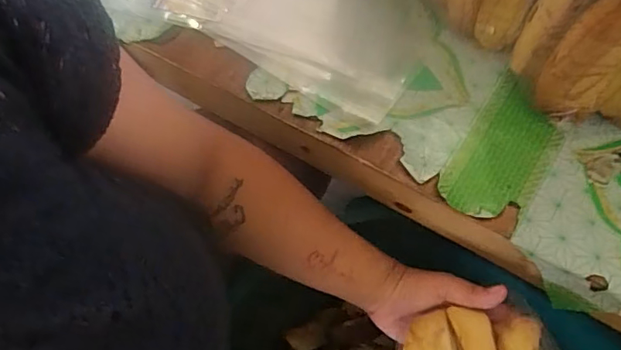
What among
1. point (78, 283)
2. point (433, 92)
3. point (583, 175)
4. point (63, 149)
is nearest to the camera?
point (78, 283)

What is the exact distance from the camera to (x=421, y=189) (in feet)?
1.342

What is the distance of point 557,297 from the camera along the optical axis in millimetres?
409

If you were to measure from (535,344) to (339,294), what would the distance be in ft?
0.499

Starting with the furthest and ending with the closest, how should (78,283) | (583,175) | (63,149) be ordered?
1. (583,175)
2. (63,149)
3. (78,283)

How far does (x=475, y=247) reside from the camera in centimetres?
43.8

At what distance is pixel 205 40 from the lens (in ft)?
1.567

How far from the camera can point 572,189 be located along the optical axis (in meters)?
0.399

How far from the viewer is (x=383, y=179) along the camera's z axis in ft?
1.397

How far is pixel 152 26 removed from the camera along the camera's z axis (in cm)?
49.1

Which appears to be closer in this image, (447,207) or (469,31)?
(447,207)

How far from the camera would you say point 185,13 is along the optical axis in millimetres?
486

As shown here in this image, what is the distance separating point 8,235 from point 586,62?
37.0 centimetres

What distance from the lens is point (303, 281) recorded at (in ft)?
1.405

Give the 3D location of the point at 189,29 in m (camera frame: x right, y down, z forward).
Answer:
(-0.113, -0.134, 0.483)

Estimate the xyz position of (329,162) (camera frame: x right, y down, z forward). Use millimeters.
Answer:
(17, -11, 462)

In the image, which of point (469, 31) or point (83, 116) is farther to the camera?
point (469, 31)

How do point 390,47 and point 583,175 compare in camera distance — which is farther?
point 390,47

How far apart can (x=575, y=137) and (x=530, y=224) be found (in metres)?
0.086

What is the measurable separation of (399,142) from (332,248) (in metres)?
0.101

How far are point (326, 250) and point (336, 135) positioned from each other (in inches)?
3.70

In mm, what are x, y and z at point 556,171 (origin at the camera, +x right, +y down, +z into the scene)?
(187, -2, 406)

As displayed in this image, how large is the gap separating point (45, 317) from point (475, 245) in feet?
1.134
